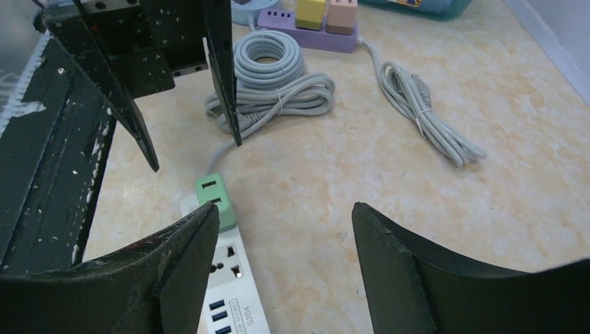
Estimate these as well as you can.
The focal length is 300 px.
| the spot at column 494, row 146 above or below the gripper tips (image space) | Above. |
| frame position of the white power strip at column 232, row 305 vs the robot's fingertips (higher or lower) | Lower. |
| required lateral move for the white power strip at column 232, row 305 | Left. |
